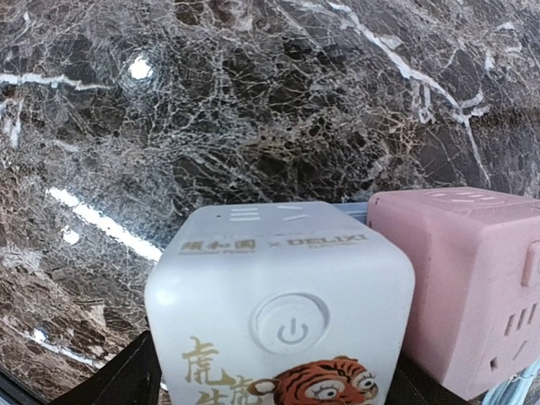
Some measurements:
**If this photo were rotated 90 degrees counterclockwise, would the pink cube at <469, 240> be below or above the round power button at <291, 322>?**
above

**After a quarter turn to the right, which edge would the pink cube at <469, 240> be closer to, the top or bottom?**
bottom

